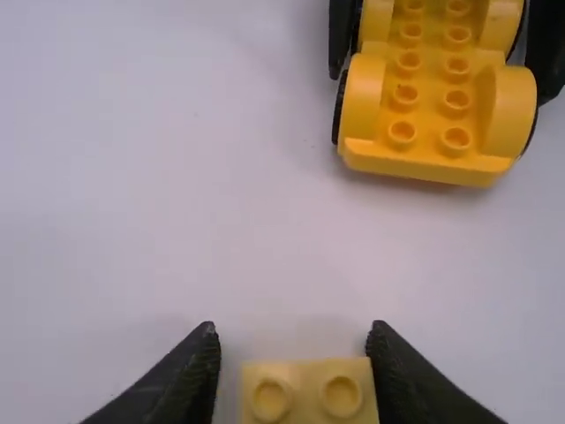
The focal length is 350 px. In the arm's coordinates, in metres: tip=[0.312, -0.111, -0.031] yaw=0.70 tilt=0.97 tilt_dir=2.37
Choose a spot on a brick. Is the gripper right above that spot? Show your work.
Brick: at (309, 392)
Spot straight below the gripper: (296, 345)
Offset right in the picture ≈ 0.005 m
Offset up in the picture ≈ -0.013 m
Picture right, in the arm's axes = (cos(yaw), sin(yaw)) = (cos(0.70), sin(0.70)) = (0.765, 0.644)
Picture up, in the arm's axes = (-sin(yaw), cos(yaw)) = (-0.644, 0.765)
Move = offset right × picture right + offset up × picture up = 0.005 × (0.765, 0.644) + (-0.013) × (-0.644, 0.765) = (0.012, -0.007) m
Goal = tip + move = (0.312, -0.111) + (0.012, -0.007) = (0.324, -0.118) m
Length of the move = √(0.012² + (-0.007)²) = 0.014 m
Lined up (within 0.02 m)? 0.014 < 0.02, so yes
